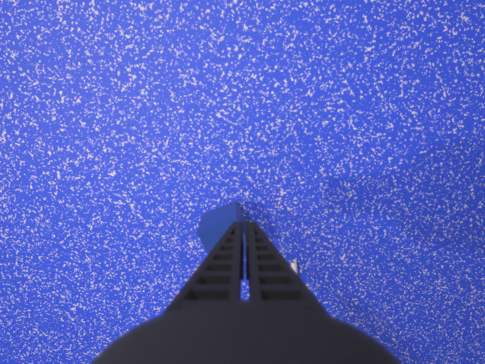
Q: Lining up with the spot at pixel 461,96 — what's the left/right and up/down move for the gripper in inches? Positive means right and up.
A: [5.6, 2.4]
Q: How far in the gripper's pointing direction does the block lie beyond the fingertips in inches?
A: 2.1
Q: Am I to the right of the block, meaning I should slide left? Return a boolean.
A: true
Q: Shift needed to aim at the spot at pixel 12,274, excluding any forward motion in inches? Positive means right and up.
A: [-7.1, -2.9]
Q: What lateral offset do the fingertips have to make up to be aligned with the spot at pixel 12,322 in inches? Count right as positive.
A: -7.5
Q: Identify whether the end effector should move up or down in the wrist image to point at the spot at pixel 12,322.
A: down
Q: Depth estimate for the spot at pixel 461,96, please. In inches, please.
A: 7.2
